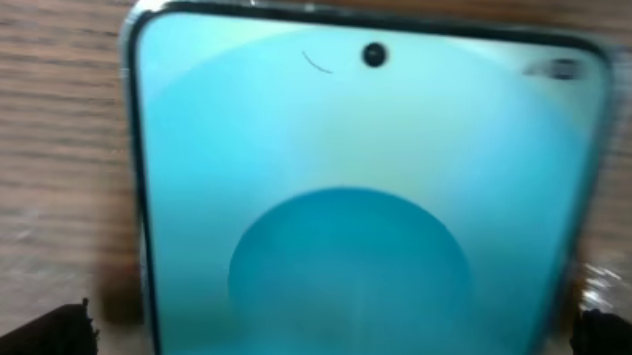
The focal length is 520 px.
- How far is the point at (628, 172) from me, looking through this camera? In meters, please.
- 0.086 m
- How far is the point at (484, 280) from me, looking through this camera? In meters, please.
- 0.091 m
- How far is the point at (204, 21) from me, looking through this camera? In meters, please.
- 0.074 m
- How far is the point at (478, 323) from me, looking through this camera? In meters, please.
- 0.095 m
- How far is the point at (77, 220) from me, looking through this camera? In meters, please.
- 0.096 m
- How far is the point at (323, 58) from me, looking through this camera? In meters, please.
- 0.075 m
